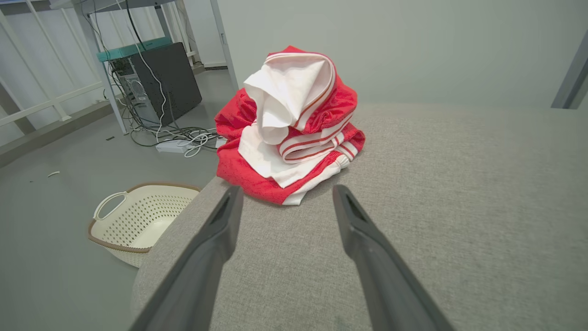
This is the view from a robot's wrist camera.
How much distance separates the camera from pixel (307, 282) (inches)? Approximately 7.2 in
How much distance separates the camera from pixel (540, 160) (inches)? Approximately 9.3 in
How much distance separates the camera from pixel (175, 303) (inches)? Approximately 2.2 in
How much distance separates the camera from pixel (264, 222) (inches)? Approximately 9.3 in
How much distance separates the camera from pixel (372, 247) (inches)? Approximately 2.7 in
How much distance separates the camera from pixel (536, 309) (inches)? Approximately 5.4 in
